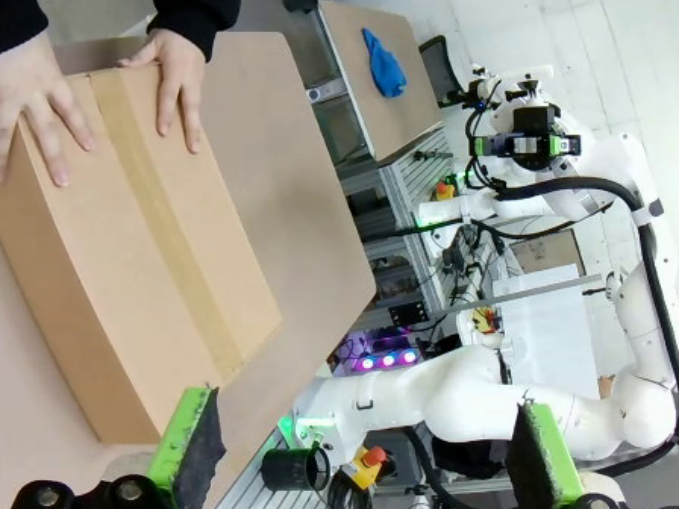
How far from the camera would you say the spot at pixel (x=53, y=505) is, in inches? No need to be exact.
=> 3 in
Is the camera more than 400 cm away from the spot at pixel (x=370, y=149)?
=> nope
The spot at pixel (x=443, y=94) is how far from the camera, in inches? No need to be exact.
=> 128 in
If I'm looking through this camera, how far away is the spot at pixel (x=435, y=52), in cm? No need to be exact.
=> 316 cm
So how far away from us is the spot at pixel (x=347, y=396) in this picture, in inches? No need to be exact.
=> 40 in
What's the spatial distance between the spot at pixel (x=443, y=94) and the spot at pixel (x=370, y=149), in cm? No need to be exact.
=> 167 cm
